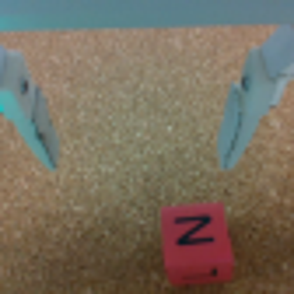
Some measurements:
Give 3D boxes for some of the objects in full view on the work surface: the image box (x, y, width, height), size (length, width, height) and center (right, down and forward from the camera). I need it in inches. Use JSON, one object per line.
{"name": "red letter cube", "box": [161, 203, 73, 81], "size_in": [1.4, 1.4, 1.4], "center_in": [1.1, 2.2, 8.3]}

